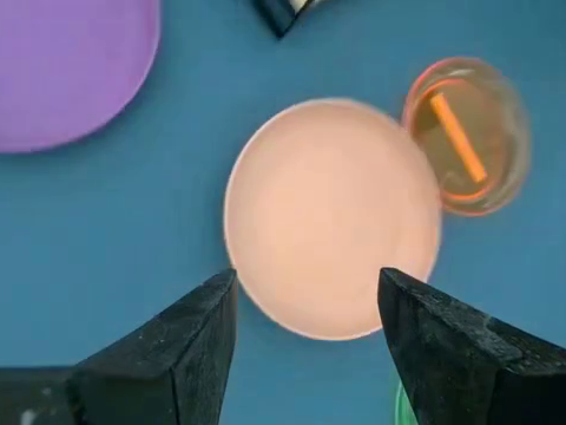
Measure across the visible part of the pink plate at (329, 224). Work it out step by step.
True size ≈ 19.7 cm
Edges: (252, 299), (408, 134)
Apparent size = √((408 - 252)² + (299 - 134)²) = 227 px
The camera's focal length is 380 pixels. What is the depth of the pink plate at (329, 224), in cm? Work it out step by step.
Distance = focal length × true size / apparent size = 380 × 19.7 / 227 = 33.0 cm
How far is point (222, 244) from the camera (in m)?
0.306
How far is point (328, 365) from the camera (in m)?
0.334
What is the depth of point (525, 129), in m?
0.416
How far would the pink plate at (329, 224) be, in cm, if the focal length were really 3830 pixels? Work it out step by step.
Distance = focal length × true size / apparent size = 3830 × 19.7 / 227 = 332.4 cm
